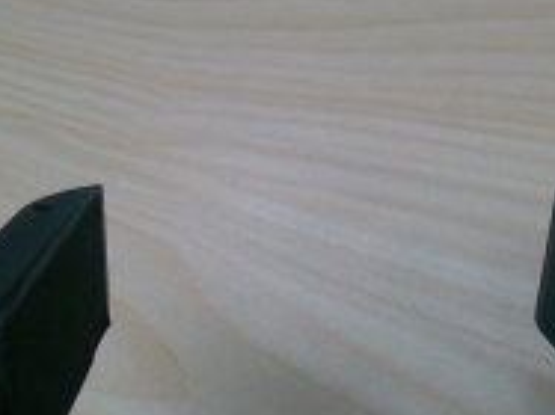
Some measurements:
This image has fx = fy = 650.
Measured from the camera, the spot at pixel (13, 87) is 0.216 m away.
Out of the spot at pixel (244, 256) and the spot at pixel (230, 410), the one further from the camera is the spot at pixel (244, 256).
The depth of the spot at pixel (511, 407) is 0.113 m.
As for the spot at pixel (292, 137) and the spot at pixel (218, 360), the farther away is the spot at pixel (292, 137).
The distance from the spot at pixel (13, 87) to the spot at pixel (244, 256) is 0.120 m.
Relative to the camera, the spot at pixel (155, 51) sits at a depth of 0.207 m.
